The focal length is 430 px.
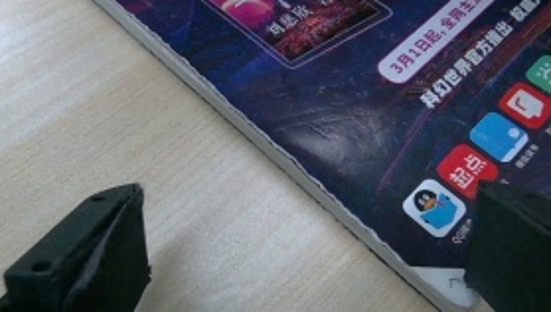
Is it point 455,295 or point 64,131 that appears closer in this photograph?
point 455,295

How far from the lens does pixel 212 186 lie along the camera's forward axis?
0.119m

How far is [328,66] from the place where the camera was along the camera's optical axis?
131 mm

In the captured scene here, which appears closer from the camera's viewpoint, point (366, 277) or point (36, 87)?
point (366, 277)

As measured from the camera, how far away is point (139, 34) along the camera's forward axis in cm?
14.1

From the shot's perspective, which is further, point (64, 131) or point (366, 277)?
point (64, 131)

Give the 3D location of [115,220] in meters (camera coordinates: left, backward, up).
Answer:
(0.029, -0.078, -0.012)

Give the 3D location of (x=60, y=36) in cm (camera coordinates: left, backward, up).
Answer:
(7.3, -14.7, 4.1)

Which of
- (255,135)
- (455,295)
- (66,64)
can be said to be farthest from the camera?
(66,64)

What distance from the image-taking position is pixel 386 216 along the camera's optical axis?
0.107m

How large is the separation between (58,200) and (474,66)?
127 mm

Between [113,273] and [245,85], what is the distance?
0.225 feet

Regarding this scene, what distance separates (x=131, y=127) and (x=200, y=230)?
4.0 centimetres

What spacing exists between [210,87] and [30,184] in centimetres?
5.8

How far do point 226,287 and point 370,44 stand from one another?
8.4cm

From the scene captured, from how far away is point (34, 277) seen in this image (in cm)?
5.9

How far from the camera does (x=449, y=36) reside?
13.6 cm

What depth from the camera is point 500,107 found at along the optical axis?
0.403ft

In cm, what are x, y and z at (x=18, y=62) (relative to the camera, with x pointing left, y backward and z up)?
(8.5, -14.1, 3.1)

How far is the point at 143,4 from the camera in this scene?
0.467 ft

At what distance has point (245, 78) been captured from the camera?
0.128 m

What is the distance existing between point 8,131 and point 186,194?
6.0cm

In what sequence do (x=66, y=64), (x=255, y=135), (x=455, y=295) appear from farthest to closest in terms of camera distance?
(x=66, y=64) → (x=255, y=135) → (x=455, y=295)
